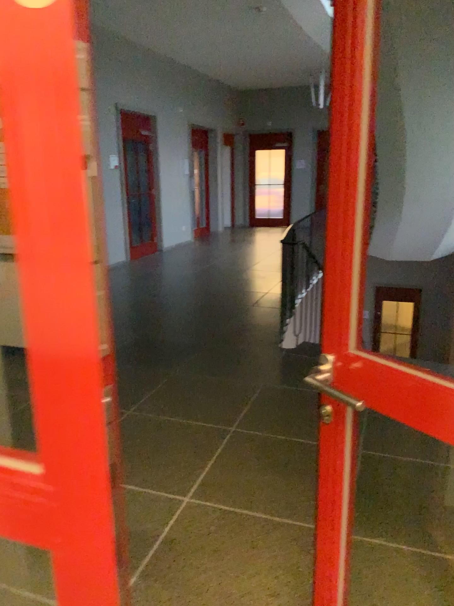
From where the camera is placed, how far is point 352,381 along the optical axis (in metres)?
0.98

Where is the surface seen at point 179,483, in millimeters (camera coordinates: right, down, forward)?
(-220, 887, 2391)

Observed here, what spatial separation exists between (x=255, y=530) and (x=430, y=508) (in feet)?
2.59

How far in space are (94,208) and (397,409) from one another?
0.67 meters

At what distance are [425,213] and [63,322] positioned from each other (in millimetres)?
1619

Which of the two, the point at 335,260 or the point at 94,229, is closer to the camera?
the point at 94,229

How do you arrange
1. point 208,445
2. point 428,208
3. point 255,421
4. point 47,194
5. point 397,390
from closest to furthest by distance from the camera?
point 47,194 < point 397,390 < point 428,208 < point 208,445 < point 255,421

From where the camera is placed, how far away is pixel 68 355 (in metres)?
0.52

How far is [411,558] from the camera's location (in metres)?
1.93

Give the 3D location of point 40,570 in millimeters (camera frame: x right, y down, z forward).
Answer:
(-674, 993, 1821)

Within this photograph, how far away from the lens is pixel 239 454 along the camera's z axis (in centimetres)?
265

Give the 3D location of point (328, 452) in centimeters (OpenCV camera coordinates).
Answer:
(23, 34, 111)

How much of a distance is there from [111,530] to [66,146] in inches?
17.4

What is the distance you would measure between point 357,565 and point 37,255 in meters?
1.89

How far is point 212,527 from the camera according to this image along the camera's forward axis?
2.10 m

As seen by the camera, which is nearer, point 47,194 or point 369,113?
point 47,194

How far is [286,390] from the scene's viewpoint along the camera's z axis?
3.46 meters

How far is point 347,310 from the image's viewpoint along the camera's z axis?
3.33 ft

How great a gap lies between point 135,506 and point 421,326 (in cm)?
143

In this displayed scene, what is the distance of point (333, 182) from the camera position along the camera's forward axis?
38.3 inches

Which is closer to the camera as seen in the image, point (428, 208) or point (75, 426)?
point (75, 426)

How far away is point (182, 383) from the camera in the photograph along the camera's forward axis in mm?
3545

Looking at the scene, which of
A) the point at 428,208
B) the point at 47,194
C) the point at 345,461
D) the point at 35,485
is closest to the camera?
the point at 47,194
